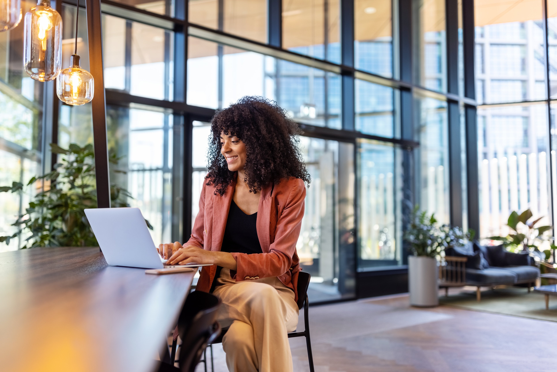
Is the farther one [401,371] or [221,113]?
[401,371]

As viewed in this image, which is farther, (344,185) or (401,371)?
(344,185)

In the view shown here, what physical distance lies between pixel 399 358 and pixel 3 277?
2.73m

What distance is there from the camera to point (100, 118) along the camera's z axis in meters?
2.61

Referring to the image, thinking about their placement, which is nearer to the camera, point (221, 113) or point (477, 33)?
point (221, 113)

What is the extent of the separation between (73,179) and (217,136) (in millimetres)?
1811

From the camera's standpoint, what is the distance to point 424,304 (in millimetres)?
5164

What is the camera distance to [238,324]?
4.90 ft

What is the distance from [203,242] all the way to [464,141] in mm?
6644

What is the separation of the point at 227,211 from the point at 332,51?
4.47 m

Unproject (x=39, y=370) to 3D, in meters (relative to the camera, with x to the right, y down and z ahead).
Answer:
(-0.29, 0.22, 0.53)

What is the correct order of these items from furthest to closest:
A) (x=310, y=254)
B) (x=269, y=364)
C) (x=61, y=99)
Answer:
(x=310, y=254) → (x=61, y=99) → (x=269, y=364)

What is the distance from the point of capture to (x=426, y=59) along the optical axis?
700 cm

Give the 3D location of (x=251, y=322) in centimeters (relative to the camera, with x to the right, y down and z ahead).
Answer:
(-9, 46, 150)

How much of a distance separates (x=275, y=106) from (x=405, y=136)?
15.5 feet

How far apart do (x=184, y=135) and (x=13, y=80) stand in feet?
5.06

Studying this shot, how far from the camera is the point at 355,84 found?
237 inches

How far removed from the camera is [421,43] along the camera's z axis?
6922 millimetres

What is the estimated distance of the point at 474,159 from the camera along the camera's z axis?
296 inches

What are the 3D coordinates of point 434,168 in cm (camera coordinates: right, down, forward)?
(246, -28, 700)

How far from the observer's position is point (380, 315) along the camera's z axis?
473 centimetres

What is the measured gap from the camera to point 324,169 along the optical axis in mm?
5531

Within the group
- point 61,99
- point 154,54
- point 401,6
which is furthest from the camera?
point 401,6
